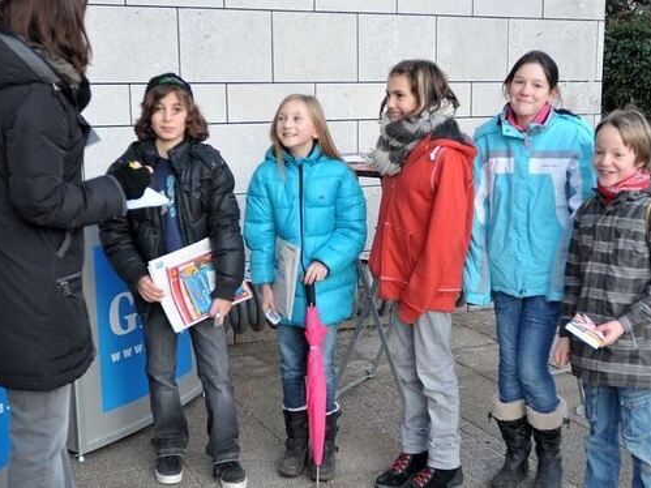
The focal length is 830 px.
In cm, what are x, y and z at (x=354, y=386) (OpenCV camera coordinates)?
(16, 80, 463)

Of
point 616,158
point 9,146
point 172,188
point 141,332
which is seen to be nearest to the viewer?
point 9,146

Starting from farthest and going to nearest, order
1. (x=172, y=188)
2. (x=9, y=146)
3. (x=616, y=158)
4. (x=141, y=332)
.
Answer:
(x=141, y=332)
(x=172, y=188)
(x=616, y=158)
(x=9, y=146)

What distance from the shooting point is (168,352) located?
352cm

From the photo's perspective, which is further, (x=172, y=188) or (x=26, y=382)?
(x=172, y=188)

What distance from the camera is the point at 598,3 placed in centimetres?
643

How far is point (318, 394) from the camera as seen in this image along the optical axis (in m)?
3.34

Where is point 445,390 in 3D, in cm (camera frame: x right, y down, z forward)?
(48, 59, 331)

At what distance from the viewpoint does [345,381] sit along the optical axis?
4756 mm

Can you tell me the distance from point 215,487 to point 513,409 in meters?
1.29

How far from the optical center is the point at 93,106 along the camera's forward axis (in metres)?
4.91

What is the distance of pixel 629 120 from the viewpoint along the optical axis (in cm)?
280

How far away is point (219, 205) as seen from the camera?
3.36 meters

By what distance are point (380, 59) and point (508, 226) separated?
2807 mm

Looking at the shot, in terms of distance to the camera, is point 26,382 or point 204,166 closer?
point 26,382

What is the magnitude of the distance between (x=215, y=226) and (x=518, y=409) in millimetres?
1447

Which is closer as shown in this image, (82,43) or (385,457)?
(82,43)

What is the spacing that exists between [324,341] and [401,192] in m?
0.73

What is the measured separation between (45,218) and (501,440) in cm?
251

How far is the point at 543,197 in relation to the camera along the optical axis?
317cm

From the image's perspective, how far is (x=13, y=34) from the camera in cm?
234

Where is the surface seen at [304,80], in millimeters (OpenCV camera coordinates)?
(-138, -1086, 5521)

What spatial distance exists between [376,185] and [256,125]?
988mm
